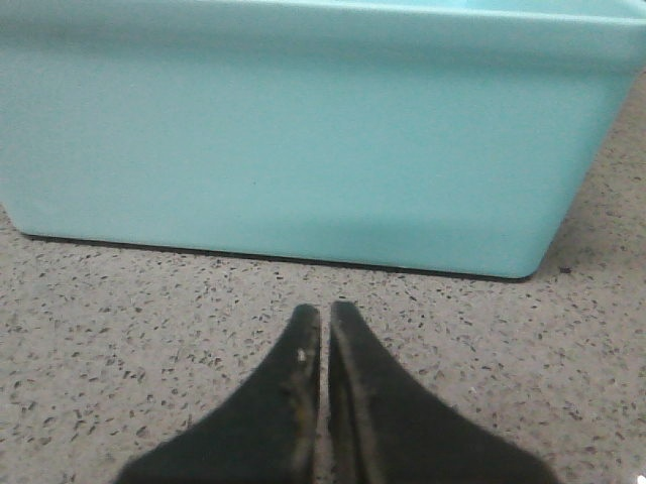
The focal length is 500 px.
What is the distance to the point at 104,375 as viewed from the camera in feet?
0.529

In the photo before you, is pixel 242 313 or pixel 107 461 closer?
pixel 107 461

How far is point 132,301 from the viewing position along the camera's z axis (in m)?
0.187

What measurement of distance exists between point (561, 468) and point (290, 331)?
101mm

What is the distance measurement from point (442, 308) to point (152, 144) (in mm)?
122

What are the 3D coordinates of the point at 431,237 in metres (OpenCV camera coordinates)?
(0.042, 0.006, 0.192)

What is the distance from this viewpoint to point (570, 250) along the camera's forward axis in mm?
224

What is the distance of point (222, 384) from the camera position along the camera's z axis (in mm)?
160

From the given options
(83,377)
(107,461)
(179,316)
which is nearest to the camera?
(107,461)

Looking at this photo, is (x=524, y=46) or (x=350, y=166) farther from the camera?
(x=350, y=166)

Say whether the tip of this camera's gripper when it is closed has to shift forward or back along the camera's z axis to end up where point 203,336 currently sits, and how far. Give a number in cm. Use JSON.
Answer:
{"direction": "forward", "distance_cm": 5.9}

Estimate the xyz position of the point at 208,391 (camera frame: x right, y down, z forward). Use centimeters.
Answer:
(-3.6, 5.4, 15.8)

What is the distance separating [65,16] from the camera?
0.149 m

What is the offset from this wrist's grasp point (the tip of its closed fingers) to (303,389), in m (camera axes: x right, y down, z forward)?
(-0.003, -0.008, -0.042)

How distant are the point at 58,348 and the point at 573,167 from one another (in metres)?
0.183

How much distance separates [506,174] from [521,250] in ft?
0.121

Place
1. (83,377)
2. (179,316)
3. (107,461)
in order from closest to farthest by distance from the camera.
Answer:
1. (107,461)
2. (83,377)
3. (179,316)

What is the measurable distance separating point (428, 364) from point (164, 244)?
0.114 meters

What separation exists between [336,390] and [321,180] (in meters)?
0.096

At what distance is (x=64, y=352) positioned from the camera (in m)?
0.168

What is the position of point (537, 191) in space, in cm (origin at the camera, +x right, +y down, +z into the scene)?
(7.5, -1.1, 17.5)

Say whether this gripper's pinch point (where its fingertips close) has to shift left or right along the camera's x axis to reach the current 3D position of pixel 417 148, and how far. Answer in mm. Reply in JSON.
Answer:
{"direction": "right", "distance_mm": 32}

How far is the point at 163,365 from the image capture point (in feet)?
0.541

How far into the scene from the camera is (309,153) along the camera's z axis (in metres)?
0.172

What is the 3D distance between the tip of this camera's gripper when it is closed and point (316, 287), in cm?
8.1

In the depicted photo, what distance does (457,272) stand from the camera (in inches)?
8.04
